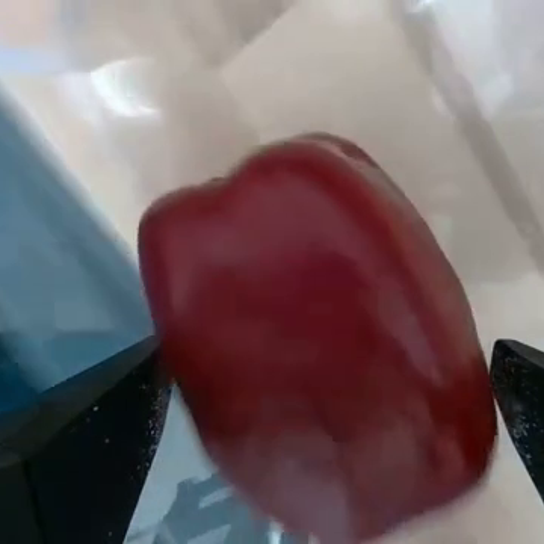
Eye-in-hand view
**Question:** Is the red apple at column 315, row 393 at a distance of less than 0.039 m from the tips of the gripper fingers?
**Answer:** Yes.

